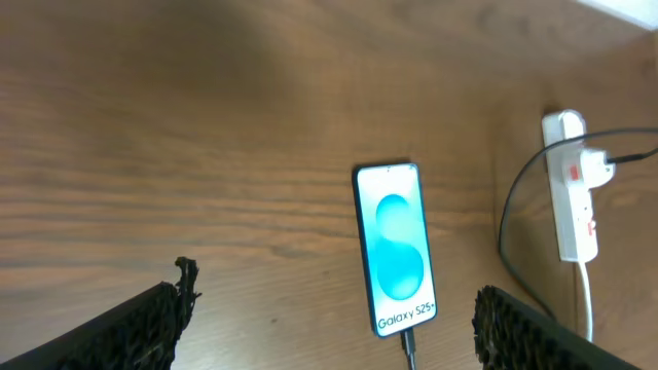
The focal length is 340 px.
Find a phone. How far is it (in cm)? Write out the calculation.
Location: (387, 184)
Opposite edges: (384, 165), (406, 328)
Size in pixels = sqrt((406 - 384)**2 + (328 - 165)**2) = 164 px
Real size ~ 15.4 cm
Distance = focal length * real size / size in pixels = 340 * 15.4 / 164 = 31.9 cm
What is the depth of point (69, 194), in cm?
20.7
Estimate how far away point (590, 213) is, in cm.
45.7
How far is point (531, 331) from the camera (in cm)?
7.2
